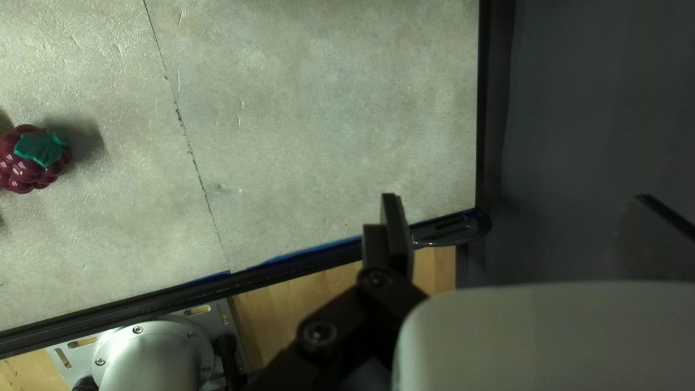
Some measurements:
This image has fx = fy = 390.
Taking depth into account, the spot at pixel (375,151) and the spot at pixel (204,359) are 0.31 m apart.
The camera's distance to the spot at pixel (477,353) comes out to 0.07 m.
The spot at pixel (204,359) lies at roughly 0.45 m from the camera.
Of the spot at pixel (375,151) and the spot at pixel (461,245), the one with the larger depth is the spot at pixel (461,245).
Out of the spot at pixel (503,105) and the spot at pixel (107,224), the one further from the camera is the spot at pixel (503,105).
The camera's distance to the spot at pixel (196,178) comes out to 0.38 m.
